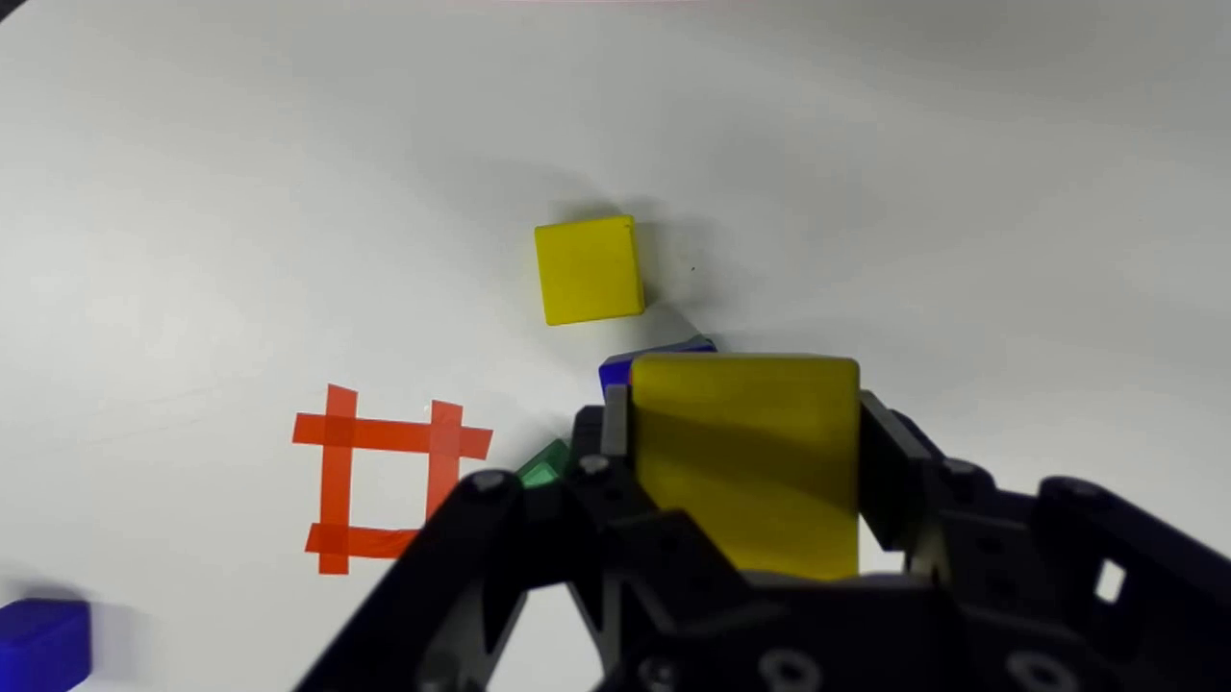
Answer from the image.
**Suppose the picture is mirrored left-to-right. Is the blue cube at <44, 626> then to the left or right of the yellow cube at <588, 248>?**
right

**If each object's y is its pixel distance from the top edge of the image, which is nearer zero, the yellow cube at <588, 248> or the blue cube at <44, 626>?**
the yellow cube

**Does nudging the yellow cube at <588, 248> on its right side, as the camera sees it, move it farther or closer, relative to the blue cube at <44, 626>?**
closer

